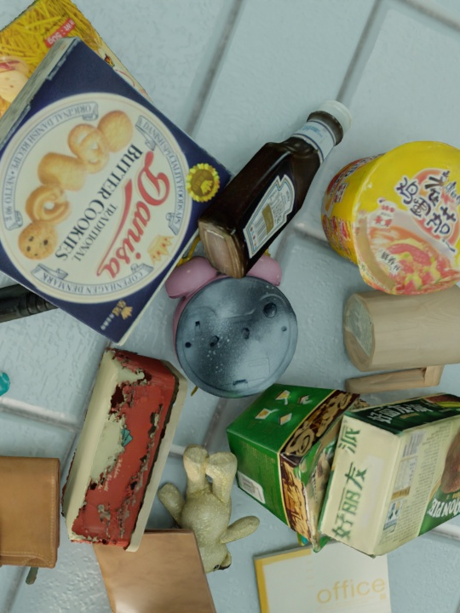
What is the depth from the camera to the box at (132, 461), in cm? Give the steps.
Opposite edges: (150, 356), (95, 543)
Actual span across the line of sight ≈ 17.7 cm
Span in the image = √((150 - 95)² + (543 - 356)²) = 195 px
Focal length ≈ 780 px
Distance = focal length · actual span / span in the image = 780 · 17.7 / 195 = 70.8 cm
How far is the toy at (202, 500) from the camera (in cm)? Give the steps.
Opposite edges: (186, 447), (243, 538)
Actual span across the line of sight ≈ 10.3 cm
Span in the image = √((243 - 186)² + (538 - 447)²) = 107 px
Distance = focal length · actual span / span in the image = 780 · 10.3 / 107 = 75.1 cm
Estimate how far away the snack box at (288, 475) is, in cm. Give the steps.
Opposite edges: (349, 392), (303, 541)
Actual span across the line of sight ≈ 14.7 cm
Span in the image = √((349 - 303)² + (541 - 392)²) = 156 px
Distance = focal length · actual span / span in the image = 780 · 14.7 / 156 = 73.5 cm
